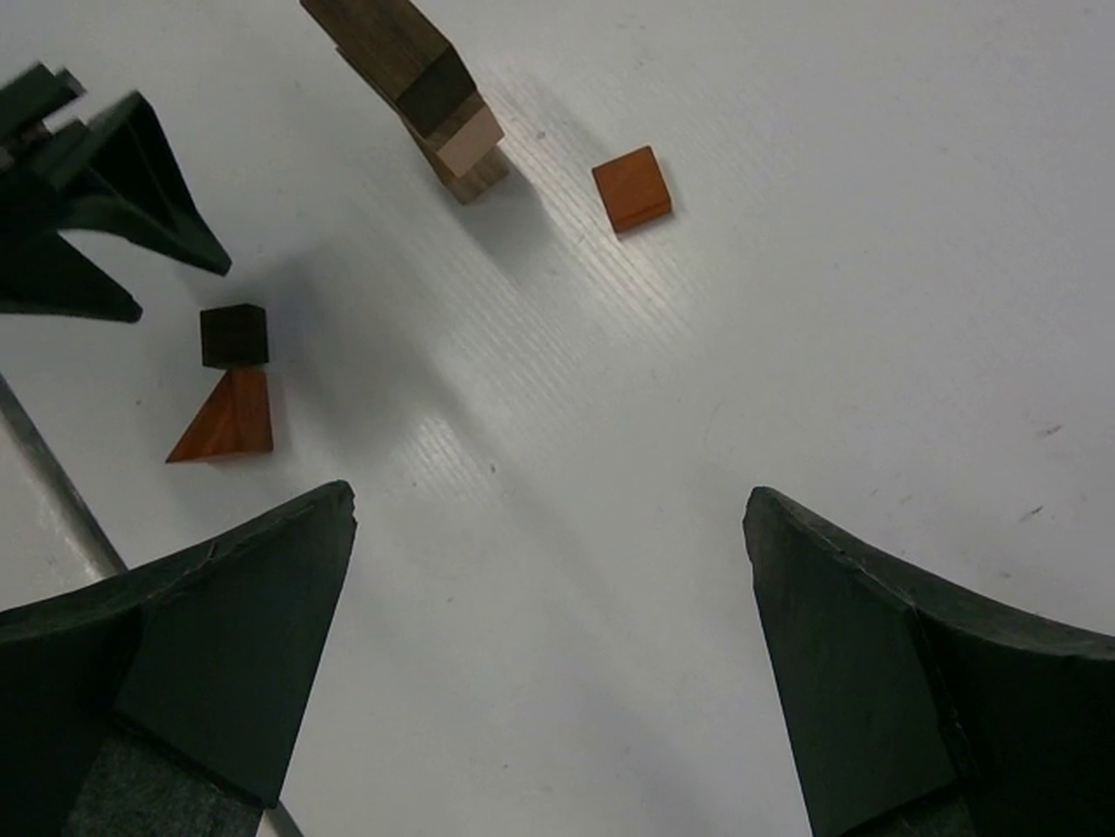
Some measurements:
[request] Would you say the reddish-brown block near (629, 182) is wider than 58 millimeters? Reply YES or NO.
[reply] NO
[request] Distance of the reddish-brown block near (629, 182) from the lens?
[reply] That's 31.9 centimeters.
